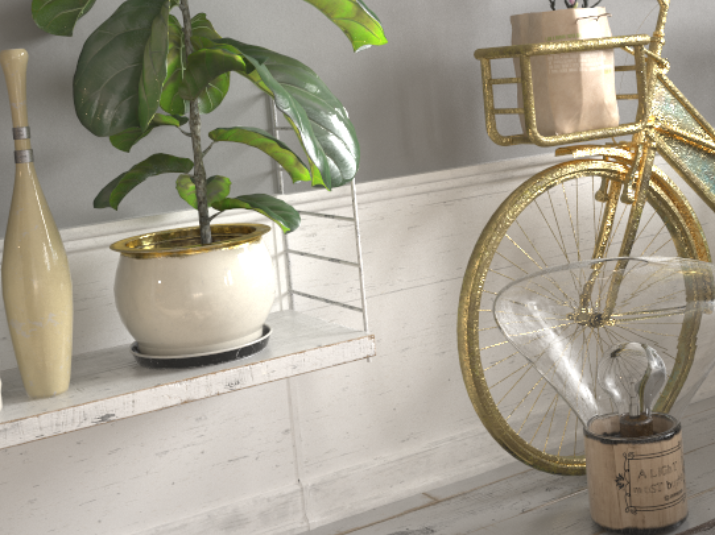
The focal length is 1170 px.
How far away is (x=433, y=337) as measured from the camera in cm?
228

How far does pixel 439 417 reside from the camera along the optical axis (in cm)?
231

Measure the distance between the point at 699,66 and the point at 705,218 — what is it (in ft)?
1.13

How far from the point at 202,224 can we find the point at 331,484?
622 millimetres

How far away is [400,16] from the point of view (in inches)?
85.6

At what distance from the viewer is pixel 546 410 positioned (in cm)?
243

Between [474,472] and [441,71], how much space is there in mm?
780

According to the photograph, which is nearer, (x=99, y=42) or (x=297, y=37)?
(x=99, y=42)

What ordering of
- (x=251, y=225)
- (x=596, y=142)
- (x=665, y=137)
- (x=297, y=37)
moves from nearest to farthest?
(x=251, y=225) < (x=297, y=37) < (x=665, y=137) < (x=596, y=142)

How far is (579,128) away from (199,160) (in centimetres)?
73

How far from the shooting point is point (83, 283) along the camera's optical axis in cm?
194

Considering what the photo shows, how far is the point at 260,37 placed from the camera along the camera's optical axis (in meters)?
2.04

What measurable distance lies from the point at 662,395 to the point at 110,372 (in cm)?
85

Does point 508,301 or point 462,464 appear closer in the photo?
point 508,301

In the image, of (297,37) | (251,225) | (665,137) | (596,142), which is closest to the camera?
(251,225)

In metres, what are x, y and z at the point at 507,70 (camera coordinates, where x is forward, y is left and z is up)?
(2.31, -0.30, 0.39)

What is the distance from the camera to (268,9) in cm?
204

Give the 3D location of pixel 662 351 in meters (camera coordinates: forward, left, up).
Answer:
(1.78, -0.46, -0.13)

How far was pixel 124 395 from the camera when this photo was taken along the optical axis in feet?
5.50

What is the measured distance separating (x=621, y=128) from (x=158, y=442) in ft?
3.25

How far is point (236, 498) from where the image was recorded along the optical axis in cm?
212

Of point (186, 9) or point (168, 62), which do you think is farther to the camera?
point (168, 62)

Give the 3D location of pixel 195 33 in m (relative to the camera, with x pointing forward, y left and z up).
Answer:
(1.86, 0.26, 0.37)
